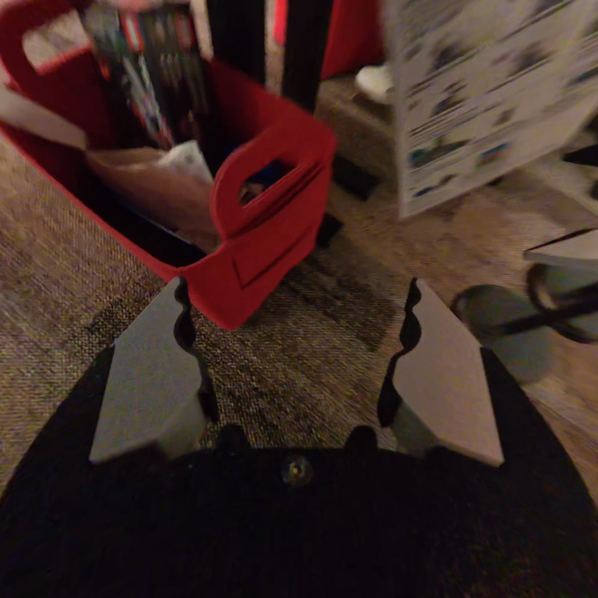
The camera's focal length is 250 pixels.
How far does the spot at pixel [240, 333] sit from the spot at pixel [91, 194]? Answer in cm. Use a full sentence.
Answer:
The distance from the spot at pixel [91, 194] to the spot at pixel [240, 333] is 41 cm.
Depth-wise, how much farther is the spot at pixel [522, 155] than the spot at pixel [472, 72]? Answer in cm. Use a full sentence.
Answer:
How much farther the spot at pixel [522, 155] is than the spot at pixel [472, 72] from the camera: 12 cm.
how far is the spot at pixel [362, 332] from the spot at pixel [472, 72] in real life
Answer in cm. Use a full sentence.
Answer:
The estimated distance from the spot at pixel [362, 332] to the spot at pixel [472, 72] is 44 cm.
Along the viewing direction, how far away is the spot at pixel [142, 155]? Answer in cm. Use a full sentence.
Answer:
The distance from the camera to the spot at pixel [142, 155] is 45 cm.
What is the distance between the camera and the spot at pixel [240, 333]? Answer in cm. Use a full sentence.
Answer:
The camera is separated from the spot at pixel [240, 333] by 53 cm.
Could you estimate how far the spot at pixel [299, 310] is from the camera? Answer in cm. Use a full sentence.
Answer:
The spot at pixel [299, 310] is at a depth of 57 cm.
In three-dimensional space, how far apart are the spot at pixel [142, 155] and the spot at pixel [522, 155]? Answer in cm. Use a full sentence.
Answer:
Taking depth into account, the spot at pixel [142, 155] and the spot at pixel [522, 155] are 64 cm apart.
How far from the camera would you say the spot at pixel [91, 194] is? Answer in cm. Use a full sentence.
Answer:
The spot at pixel [91, 194] has a depth from the camera of 50 cm.
